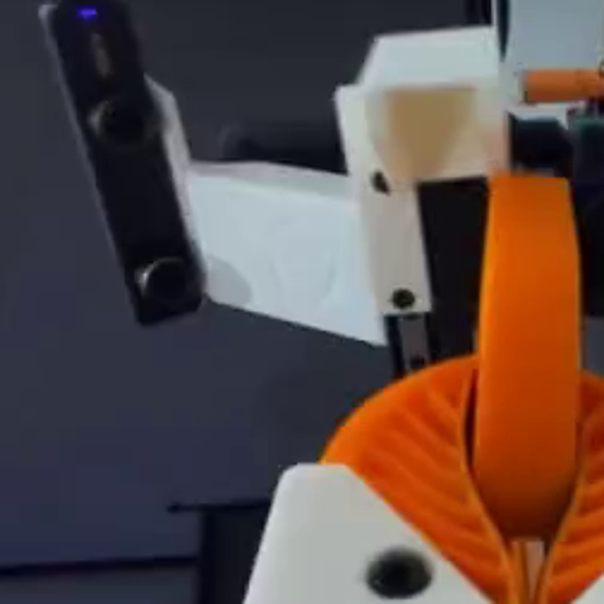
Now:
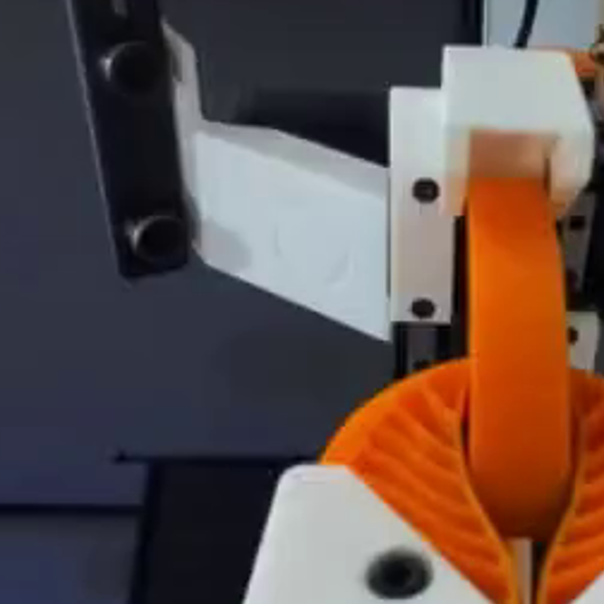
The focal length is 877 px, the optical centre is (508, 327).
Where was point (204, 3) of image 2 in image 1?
[222, 61]
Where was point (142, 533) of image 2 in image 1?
[201, 584]
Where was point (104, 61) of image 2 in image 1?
[93, 119]
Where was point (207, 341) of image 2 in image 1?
[249, 388]
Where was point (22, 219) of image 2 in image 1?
[64, 285]
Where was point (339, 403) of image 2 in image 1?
hidden
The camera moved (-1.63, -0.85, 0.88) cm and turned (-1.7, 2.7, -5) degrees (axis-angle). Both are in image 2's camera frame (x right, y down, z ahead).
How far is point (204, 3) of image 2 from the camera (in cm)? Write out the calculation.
In image 1: (222, 61)
Lens distortion: small
Without the rotation = (222, 61) rotated by (1.7, -2.7, 5) degrees = (199, 1)
Disparity in x = 199 - 204 = -5 px, too small to triangulate
Depth ≈ 215.7 cm
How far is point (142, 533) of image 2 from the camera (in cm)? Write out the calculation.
In image 1: (201, 584)
Lens distortion: small
Without the rotation = (201, 584) rotated by (1.7, -2.7, 5) degrees = (136, 531)
Disparity in x = 136 - 142 = -6 px, too small to triangulate
Depth ≈ 151.8 cm
